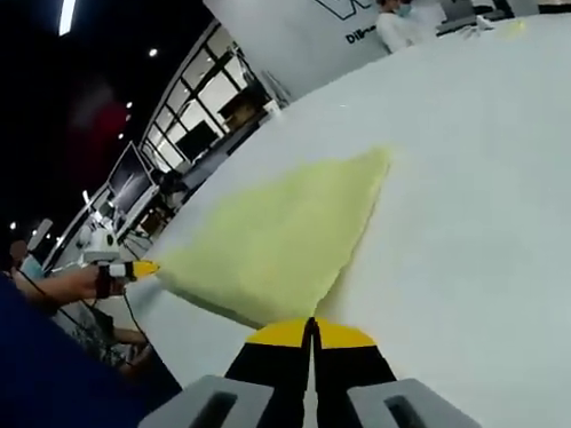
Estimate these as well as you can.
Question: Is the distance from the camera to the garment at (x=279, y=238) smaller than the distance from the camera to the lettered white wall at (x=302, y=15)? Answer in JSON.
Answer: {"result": true}

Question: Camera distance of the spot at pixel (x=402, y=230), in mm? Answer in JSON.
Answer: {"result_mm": 163}

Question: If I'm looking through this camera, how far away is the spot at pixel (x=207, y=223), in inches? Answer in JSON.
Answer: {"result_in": 18.7}

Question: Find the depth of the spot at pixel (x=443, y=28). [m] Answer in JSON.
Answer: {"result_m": 0.879}

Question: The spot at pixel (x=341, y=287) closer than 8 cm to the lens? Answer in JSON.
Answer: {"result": false}

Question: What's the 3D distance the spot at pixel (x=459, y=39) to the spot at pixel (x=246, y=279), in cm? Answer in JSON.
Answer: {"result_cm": 86.9}

